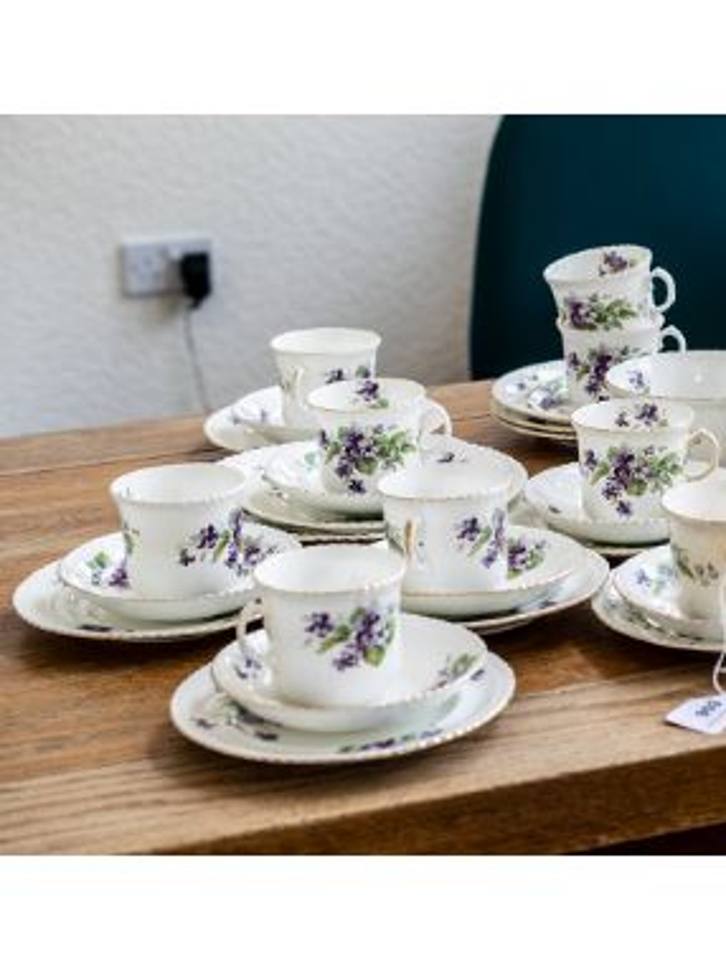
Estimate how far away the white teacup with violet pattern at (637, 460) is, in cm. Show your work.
Edges: (577, 458), (720, 458)
Real size ≈ 8.7 cm
Apparent size = 720 - 577 = 143 px
Focal length ≈ 2630 px
Depth = focal length * real size / apparent size = 2630 * 8.7 / 143 = 160.0 cm
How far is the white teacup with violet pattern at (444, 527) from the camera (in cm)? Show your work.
Edges: (377, 489), (511, 489)
Real size ≈ 7.6 cm
Apparent size = 511 - 377 = 134 px
Depth = focal length * real size / apparent size = 2630 * 7.6 / 134 = 149.2 cm
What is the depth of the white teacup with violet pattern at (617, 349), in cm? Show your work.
Edges: (562, 346), (686, 346)
Real size ≈ 8.7 cm
Apparent size = 686 - 562 = 124 px
Depth = focal length * real size / apparent size = 2630 * 8.7 / 124 = 184.5 cm
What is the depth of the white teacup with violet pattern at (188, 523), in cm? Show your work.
Edges: (109, 491), (250, 491)
Real size ≈ 8.0 cm
Apparent size = 250 - 109 = 141 px
Depth = focal length * real size / apparent size = 2630 * 8.0 / 141 = 149.2 cm
